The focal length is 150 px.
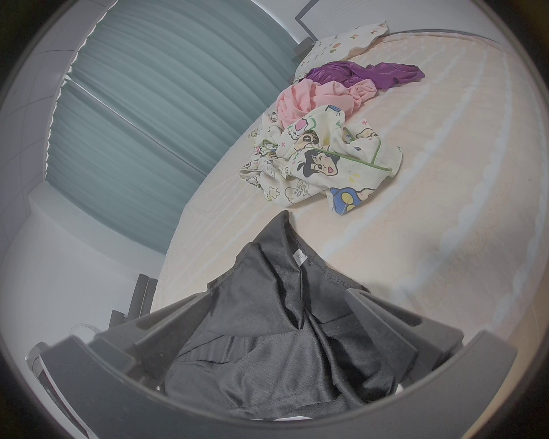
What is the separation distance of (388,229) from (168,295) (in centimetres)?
72.0

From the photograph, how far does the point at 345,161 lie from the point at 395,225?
8.0 centimetres

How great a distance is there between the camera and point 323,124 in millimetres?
157

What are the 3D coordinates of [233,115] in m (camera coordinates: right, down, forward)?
(-0.402, -1.035, 1.262)

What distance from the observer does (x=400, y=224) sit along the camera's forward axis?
11.3 centimetres

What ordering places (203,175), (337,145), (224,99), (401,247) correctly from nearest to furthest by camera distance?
(401,247)
(337,145)
(224,99)
(203,175)

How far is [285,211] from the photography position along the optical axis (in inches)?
8.42

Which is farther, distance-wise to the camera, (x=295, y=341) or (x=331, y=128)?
(x=331, y=128)

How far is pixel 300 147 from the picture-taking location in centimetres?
18.4

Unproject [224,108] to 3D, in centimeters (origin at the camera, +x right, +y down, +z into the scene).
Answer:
(-48.8, -108.8, 119.0)

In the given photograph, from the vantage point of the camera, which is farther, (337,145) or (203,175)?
(203,175)

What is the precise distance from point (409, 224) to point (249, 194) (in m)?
0.33

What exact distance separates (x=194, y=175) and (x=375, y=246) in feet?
5.95

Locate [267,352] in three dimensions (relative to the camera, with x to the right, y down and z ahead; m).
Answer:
(-0.007, 0.135, 0.121)

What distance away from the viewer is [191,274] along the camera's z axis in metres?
0.40

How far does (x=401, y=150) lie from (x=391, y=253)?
132mm

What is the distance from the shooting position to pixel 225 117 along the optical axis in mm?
1248

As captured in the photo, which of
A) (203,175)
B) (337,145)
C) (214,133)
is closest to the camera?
(337,145)

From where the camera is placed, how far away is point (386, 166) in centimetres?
12.7

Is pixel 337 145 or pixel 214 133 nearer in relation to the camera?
pixel 337 145

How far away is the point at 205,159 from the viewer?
1.46 m

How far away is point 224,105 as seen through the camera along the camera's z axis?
1.17 m

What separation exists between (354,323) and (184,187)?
1.93 m
